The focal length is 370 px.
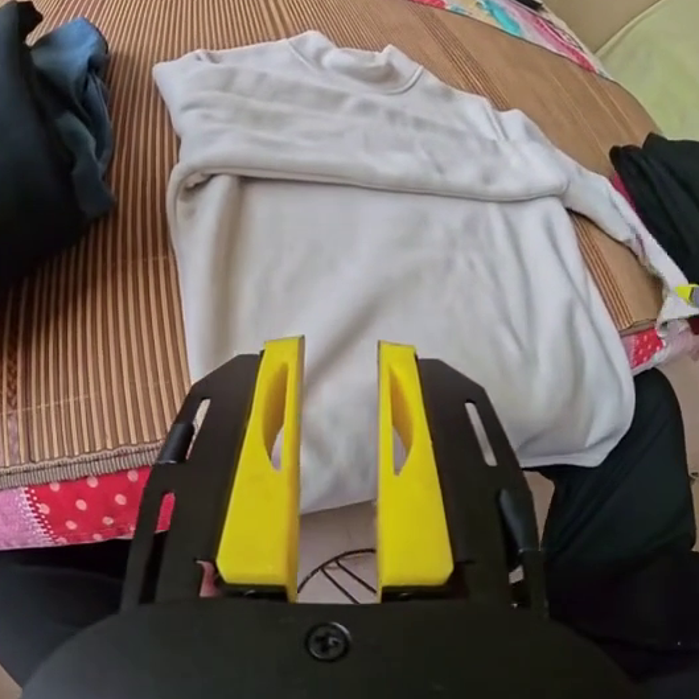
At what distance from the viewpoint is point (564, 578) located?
33.6 cm

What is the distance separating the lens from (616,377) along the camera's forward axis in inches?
13.42

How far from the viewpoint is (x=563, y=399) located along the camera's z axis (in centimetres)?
31.0

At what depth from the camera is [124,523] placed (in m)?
0.20

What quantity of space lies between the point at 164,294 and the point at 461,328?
22.3 cm

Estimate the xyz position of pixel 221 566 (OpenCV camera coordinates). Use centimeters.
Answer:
(-2.4, 4.1, 6.1)

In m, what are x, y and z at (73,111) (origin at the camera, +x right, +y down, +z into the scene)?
(-0.221, -0.192, 0.212)

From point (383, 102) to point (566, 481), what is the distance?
500 millimetres

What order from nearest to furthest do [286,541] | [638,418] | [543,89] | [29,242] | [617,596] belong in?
[286,541]
[29,242]
[617,596]
[638,418]
[543,89]

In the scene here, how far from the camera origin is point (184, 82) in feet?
0.85

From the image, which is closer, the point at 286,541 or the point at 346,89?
the point at 286,541

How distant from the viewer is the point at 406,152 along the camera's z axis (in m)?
0.34

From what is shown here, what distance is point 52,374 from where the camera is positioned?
189 millimetres

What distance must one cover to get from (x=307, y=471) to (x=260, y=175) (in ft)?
0.72

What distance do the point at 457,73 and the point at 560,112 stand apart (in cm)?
24.2

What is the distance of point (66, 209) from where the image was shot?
0.16 metres

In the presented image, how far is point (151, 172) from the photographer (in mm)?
252

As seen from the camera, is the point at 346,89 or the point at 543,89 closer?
the point at 346,89

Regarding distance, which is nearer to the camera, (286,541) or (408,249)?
(286,541)

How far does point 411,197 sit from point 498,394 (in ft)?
0.62

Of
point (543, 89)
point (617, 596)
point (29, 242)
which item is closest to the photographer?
point (29, 242)

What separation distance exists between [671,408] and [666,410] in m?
0.02

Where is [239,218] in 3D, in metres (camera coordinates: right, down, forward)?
(-0.080, -0.096, 0.256)
